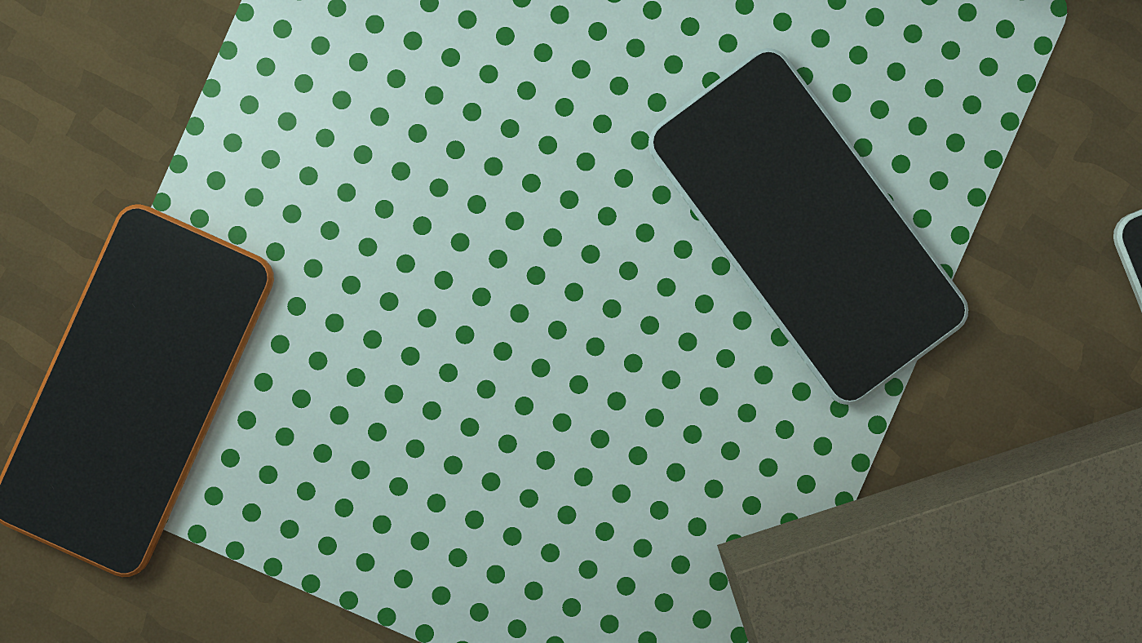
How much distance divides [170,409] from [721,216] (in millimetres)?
262

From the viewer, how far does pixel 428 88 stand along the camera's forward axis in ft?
2.600

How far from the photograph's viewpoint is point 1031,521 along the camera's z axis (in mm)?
702

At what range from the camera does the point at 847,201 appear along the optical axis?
2.573 feet

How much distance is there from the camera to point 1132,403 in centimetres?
79.4

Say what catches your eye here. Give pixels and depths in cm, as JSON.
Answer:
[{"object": "phone", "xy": [132, 390], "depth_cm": 78.4}]

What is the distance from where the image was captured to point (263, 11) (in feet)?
2.600

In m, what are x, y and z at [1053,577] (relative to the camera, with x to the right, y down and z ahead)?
(0.194, 0.103, 0.702)

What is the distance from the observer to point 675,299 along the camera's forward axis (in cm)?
79.2

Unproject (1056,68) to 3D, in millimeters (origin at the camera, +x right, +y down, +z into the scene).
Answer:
(221, -115, 794)

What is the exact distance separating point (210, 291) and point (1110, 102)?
1.365ft

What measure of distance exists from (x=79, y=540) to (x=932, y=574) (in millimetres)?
375

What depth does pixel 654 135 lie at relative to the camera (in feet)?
2.574

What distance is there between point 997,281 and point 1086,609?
16.3 centimetres

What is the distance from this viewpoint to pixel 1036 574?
0.702m
